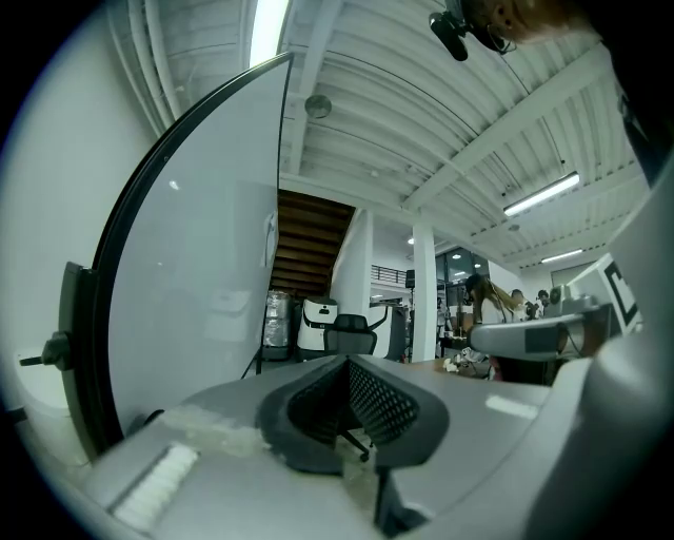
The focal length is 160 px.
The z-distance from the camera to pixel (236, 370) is 1.5 feet.
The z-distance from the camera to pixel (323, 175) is 5.9 feet.
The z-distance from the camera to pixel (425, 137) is 4.0 feet.
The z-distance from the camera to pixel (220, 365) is 1.1 feet.
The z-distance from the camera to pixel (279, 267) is 9.5 feet.
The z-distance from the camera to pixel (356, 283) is 6.9 feet.
